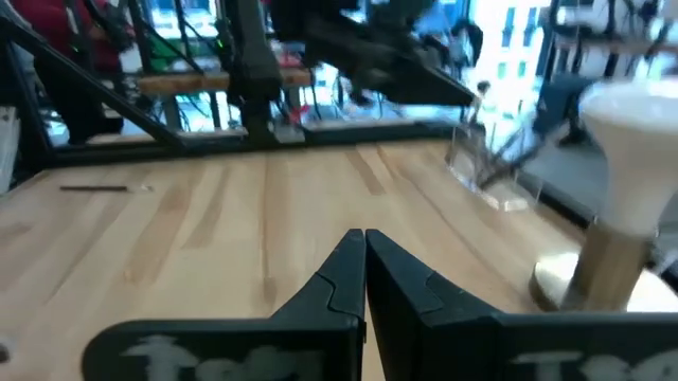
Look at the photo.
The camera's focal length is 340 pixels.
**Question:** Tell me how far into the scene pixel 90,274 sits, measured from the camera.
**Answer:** about 33.1 cm

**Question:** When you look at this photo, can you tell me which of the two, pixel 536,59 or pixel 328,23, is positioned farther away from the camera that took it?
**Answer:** pixel 536,59

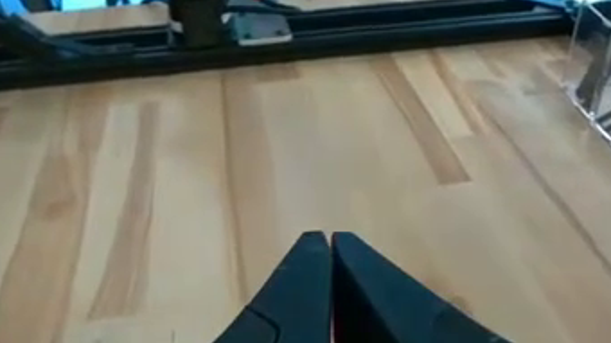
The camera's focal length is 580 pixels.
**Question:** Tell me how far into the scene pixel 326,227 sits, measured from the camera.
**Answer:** about 37.6 cm

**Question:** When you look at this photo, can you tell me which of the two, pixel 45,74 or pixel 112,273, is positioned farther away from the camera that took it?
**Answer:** pixel 45,74

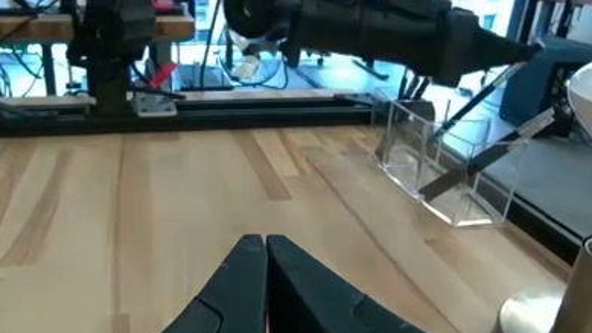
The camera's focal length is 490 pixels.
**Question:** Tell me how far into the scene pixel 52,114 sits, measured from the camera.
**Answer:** about 58.8 cm

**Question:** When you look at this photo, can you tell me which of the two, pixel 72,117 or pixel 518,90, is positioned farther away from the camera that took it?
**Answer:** pixel 518,90

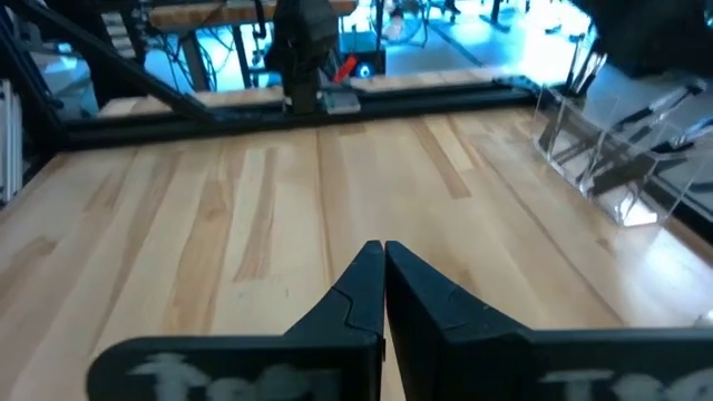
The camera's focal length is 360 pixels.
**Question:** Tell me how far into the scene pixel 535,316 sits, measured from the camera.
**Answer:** about 28.1 cm

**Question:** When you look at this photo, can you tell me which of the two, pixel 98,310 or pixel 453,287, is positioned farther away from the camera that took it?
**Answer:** pixel 98,310

